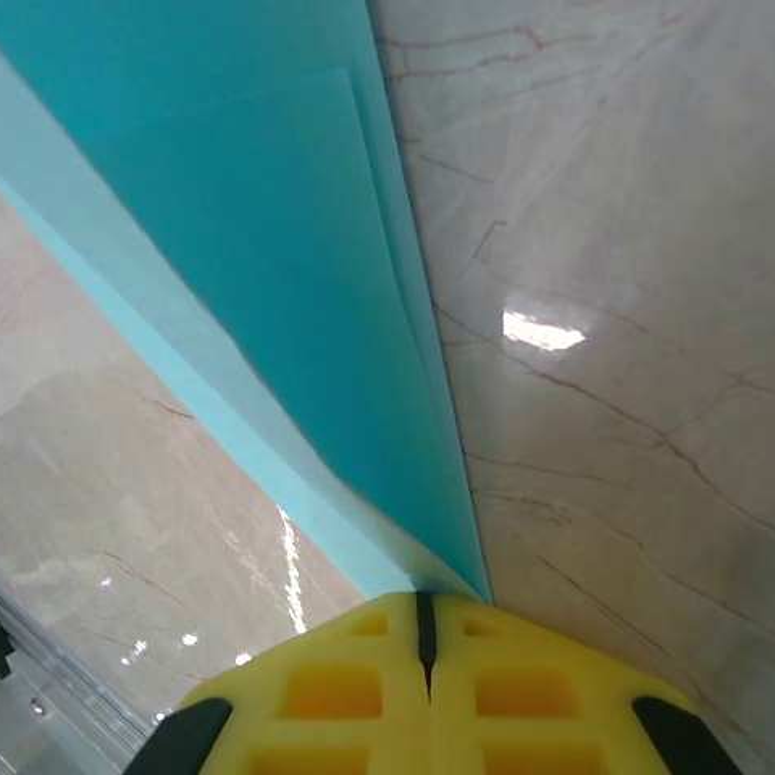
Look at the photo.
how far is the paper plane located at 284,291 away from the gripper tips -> 0.053 m
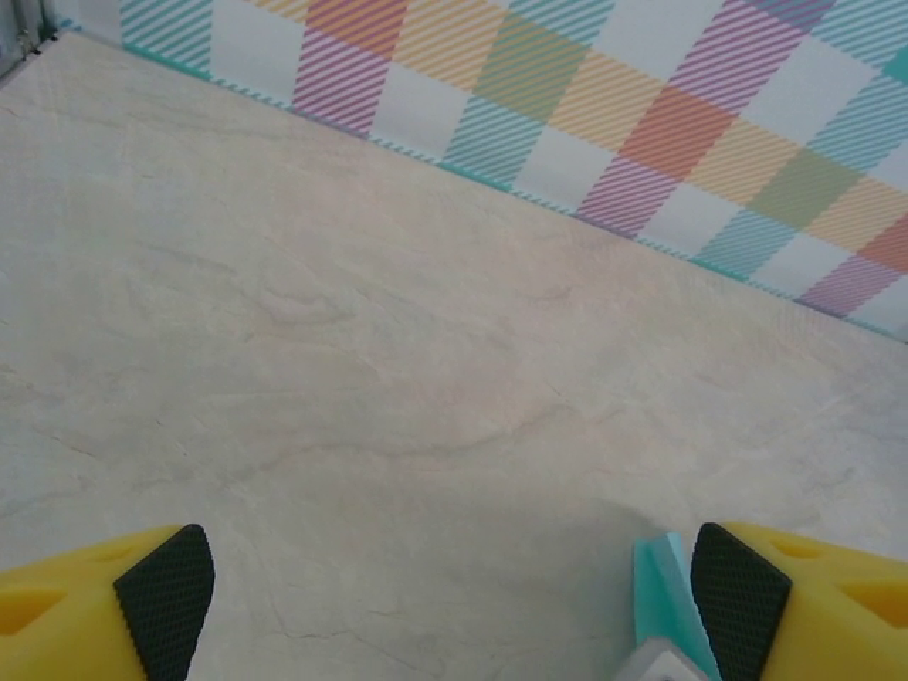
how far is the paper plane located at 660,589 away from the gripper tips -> 0.361 m
